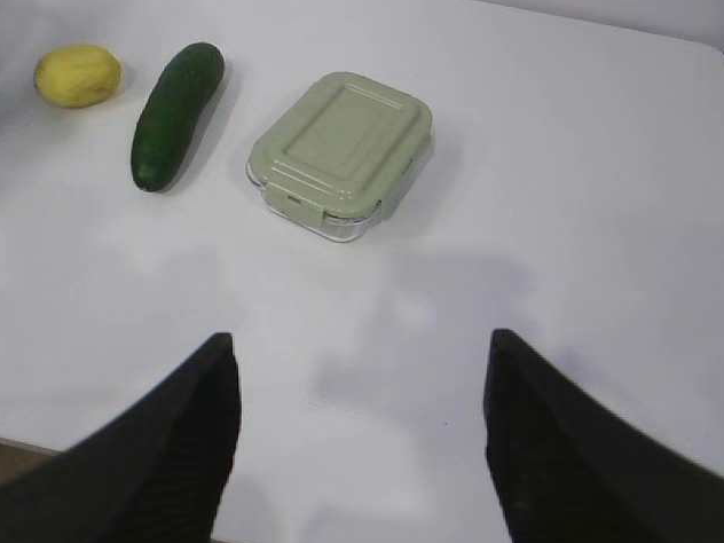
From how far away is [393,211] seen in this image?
45.1cm

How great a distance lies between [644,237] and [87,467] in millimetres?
474

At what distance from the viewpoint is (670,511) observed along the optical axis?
0.202 ft

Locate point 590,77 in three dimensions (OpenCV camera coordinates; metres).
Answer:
(0.235, -0.200, 0.574)

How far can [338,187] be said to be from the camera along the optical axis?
1.230 ft

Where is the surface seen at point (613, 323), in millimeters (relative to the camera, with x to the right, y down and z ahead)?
(184, 38, 413)

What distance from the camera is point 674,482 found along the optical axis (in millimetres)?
68

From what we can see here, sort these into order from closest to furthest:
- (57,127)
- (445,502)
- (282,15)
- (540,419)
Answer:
(540,419) < (445,502) < (57,127) < (282,15)

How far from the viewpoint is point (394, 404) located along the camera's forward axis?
36.3 cm

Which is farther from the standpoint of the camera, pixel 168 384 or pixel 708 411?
pixel 708 411

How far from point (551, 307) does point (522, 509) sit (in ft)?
1.106

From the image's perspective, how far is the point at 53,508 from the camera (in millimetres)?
63

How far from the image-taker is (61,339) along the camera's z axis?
1.192ft

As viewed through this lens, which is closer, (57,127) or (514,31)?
(57,127)

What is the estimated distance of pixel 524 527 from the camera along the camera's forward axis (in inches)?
3.87

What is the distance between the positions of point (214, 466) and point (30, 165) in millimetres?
424

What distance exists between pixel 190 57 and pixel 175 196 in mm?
125

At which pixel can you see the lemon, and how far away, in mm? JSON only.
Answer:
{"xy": [77, 76], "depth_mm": 445}
